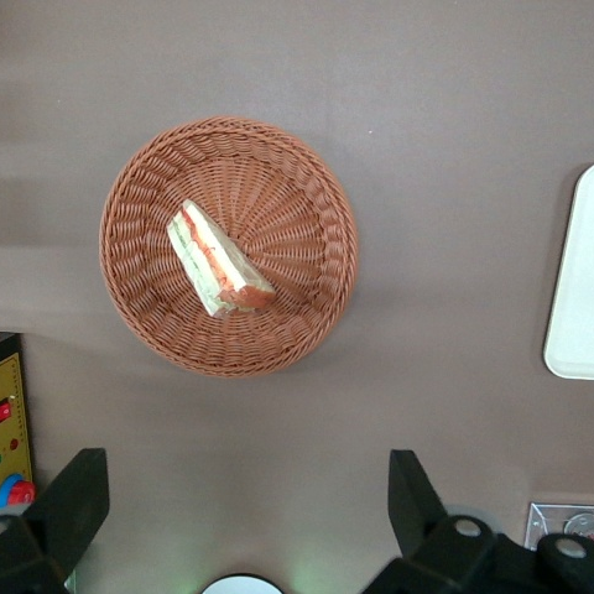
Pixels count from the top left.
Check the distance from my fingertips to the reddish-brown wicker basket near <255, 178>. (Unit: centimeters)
44.5 centimetres
